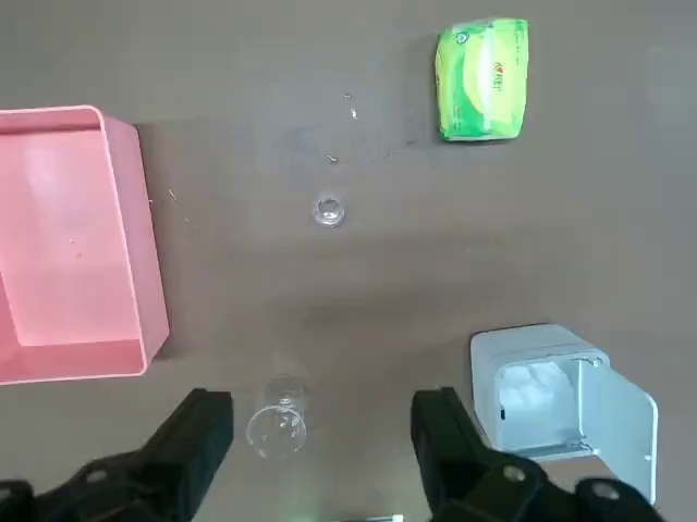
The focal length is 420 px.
pixel (418, 199) to pixel (349, 209) straight line (meters) = 0.098
pixel of the pink waste liquid container = (64, 251)
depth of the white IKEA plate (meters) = White IKEA plate not found.
